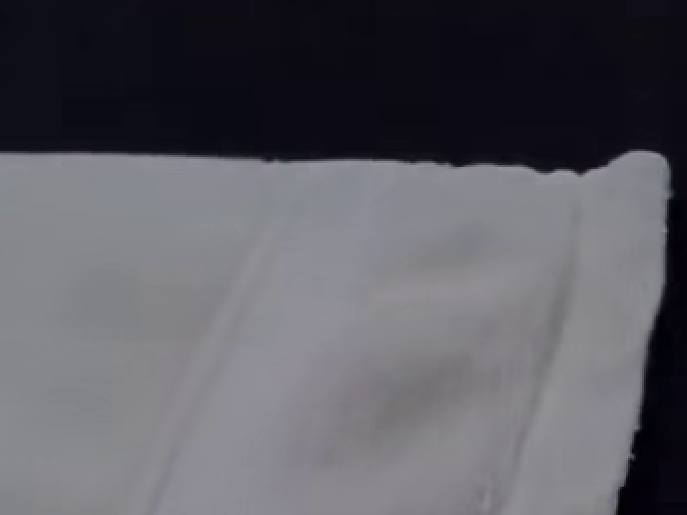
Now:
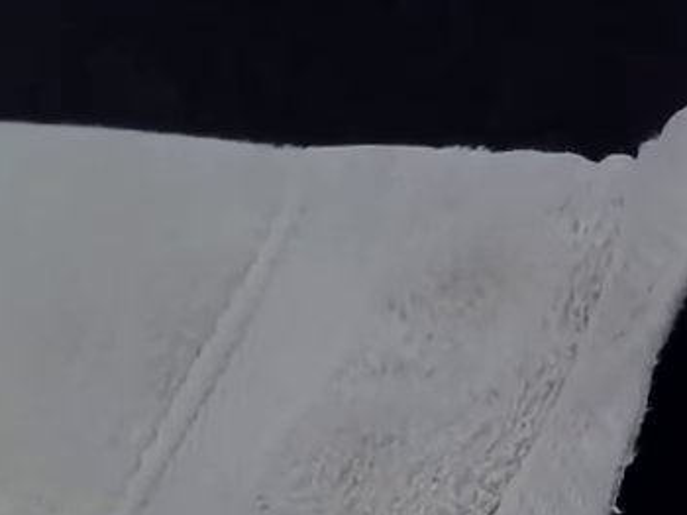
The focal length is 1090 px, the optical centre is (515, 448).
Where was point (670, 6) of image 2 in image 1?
[605, 84]
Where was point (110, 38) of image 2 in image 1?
[95, 93]
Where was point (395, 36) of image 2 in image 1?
[364, 103]
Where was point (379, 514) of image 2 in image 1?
[372, 488]
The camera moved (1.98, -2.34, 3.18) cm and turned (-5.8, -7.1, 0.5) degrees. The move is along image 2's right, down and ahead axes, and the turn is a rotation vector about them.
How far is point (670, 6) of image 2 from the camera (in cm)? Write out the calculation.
Same point in image 1: (605, 84)
Lens distortion: too large to triangulate
Depth ~ 21.3 cm
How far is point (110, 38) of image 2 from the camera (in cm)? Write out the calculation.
Same point in image 1: (95, 93)
Lens distortion: too large to triangulate
Depth ~ 26.7 cm
